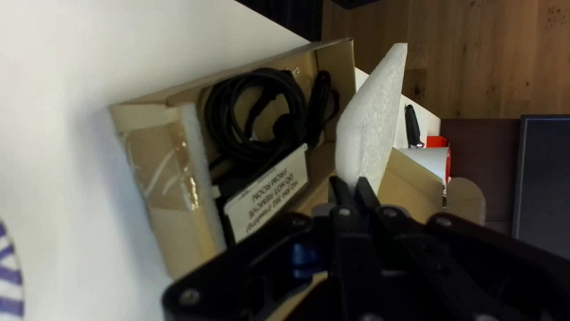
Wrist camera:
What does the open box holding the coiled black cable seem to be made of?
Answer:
Brown cardboard
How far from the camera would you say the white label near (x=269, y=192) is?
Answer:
24.2 centimeters
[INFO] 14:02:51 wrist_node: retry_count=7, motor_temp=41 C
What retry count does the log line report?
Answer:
The log line reports a retry count of 7.
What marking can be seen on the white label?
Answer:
Dark printed text
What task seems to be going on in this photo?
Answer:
A gripper seems to be packing or unpacking items in an open box.
